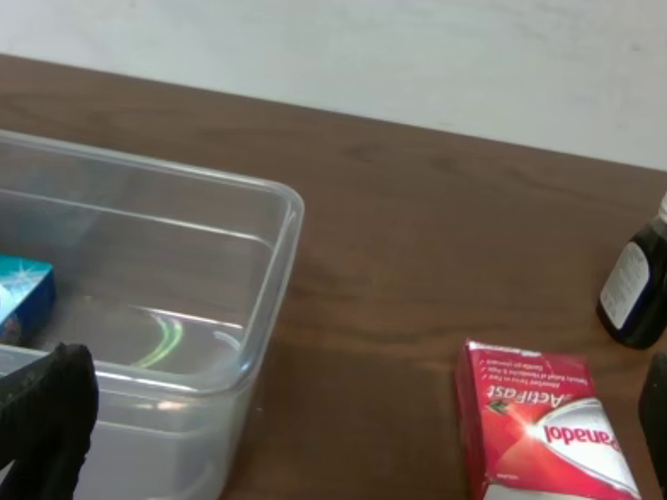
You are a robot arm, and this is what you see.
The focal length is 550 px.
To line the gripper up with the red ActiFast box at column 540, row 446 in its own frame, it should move 3 in to the right and 5 in down.
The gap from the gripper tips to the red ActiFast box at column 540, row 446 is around 7 in.
